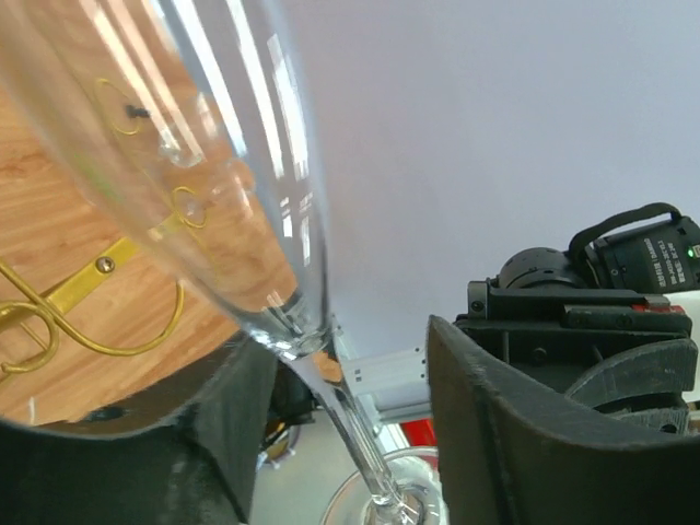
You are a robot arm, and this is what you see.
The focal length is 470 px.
In this picture, how far from the camera is the surface at (448, 106)?
A: 37.7 centimeters
B: 330.9 centimeters
C: 160.4 centimeters
D: 77.7 centimeters
Answer: D: 77.7 centimeters
Compare the surface at (656, 175) with the surface at (243, 442): which one is closer to the camera?
A: the surface at (656, 175)
B: the surface at (243, 442)
Answer: B: the surface at (243, 442)
Looking at this photo, what's the depth of the surface at (579, 59)?
A: 552.1 centimeters
B: 275.3 centimeters
C: 68.4 centimeters
D: 137.3 centimeters
Answer: C: 68.4 centimeters
Need depth of the surface at (203, 424) from the camera.
A: 12.6 centimeters
B: 3.8 centimeters
C: 22.9 centimeters
D: 6.9 centimeters
Answer: D: 6.9 centimeters
For this image, determine the depth of the surface at (191, 358).
A: 68.5 centimeters
B: 34.1 centimeters
C: 137.6 centimeters
Answer: A: 68.5 centimeters
